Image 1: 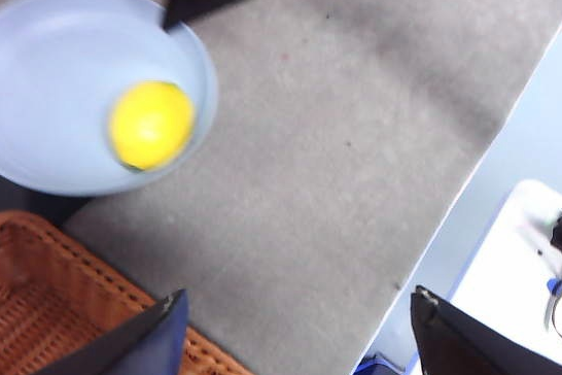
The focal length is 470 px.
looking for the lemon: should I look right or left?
left

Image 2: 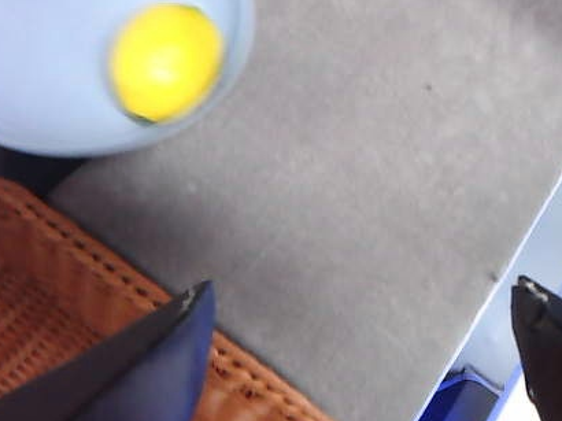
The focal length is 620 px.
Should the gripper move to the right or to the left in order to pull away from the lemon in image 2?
right

